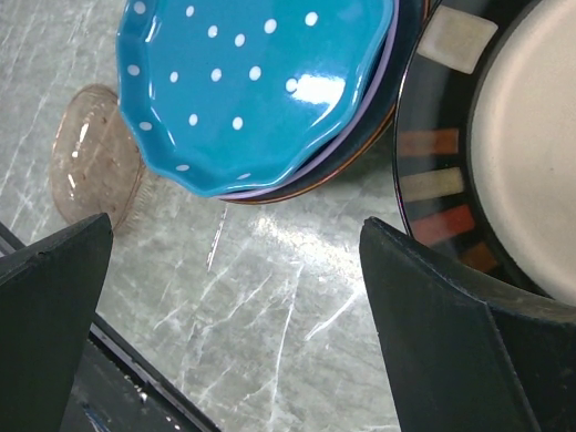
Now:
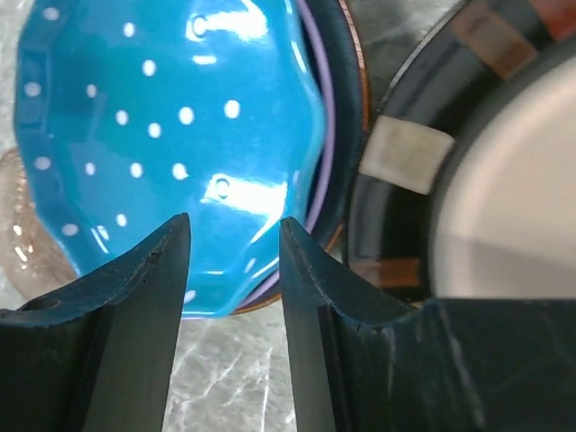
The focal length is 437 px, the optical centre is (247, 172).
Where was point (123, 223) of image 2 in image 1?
[194, 122]
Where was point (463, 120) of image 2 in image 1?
[507, 10]
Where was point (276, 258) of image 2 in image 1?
[336, 127]
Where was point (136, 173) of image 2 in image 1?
[216, 77]
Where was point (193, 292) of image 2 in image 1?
[247, 175]
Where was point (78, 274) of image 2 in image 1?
[147, 160]
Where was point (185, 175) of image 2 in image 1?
[259, 76]
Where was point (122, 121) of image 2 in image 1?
[212, 34]
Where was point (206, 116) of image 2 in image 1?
[287, 26]
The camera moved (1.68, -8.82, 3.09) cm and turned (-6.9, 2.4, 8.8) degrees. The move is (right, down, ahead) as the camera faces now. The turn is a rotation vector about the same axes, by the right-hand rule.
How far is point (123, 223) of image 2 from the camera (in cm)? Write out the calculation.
In image 1: (194, 122)
Lens distortion: small
Corrected for the turn = (194, 122) rotated by (6.9, -2.4, -8.8) degrees = (163, 78)
Disparity in y = 78 − 223 = -145 px
Pixels from centre = 78 − 172 = -94 px
Depth = (focal length × move down − pixels from centre × move ahead) ÷ disparity = (437 × (-8.82) − (-94) × 3.09) ÷ (-145) = (-3854.34 − (-290.46)) ÷ (-145) = -3563.88 ÷ (-145) = 24.6 cm
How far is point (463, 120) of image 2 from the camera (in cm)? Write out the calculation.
In image 1: (507, 10)
Lens distortion: small
Corrected for the turn = (507, 10) rotated by (6.9, -2.4, -8.8) degrees = (465, -87)
Disparity in y = -87 − 120 = -207 px
Pixels from centre = -87 − 172 = -259 px
Depth = (focal length × move down − pixels from centre × move ahead) ÷ disparity = (437 × (-8.82) − (-259) × 3.09) ÷ (-207) = (-3854.34 − (-800.31)) ÷ (-207) = -3054.03 ÷ (-207) = 14.8 cm
